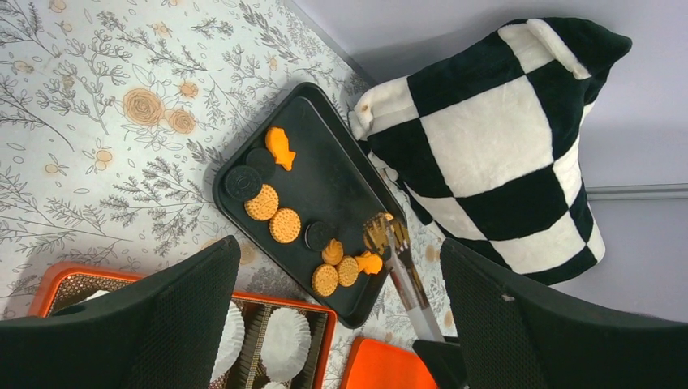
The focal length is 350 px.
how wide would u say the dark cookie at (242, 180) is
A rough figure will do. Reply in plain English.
Measured across, the dark cookie at (242, 180) comes to 4 cm.
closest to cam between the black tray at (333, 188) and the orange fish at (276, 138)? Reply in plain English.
Looking at the black tray at (333, 188) and the orange fish at (276, 138), what sits nearer the lens is the orange fish.
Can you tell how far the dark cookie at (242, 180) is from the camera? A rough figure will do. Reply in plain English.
The dark cookie at (242, 180) sits 42 cm from the camera.
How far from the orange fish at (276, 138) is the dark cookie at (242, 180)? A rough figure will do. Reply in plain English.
The vector from the dark cookie at (242, 180) to the orange fish at (276, 138) has a length of 8 cm.
